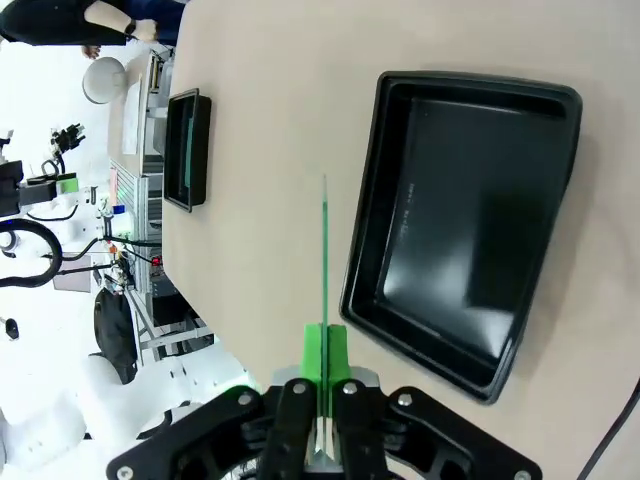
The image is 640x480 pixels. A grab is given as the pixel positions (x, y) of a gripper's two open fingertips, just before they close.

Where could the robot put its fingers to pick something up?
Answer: [[523, 248], [567, 264]]

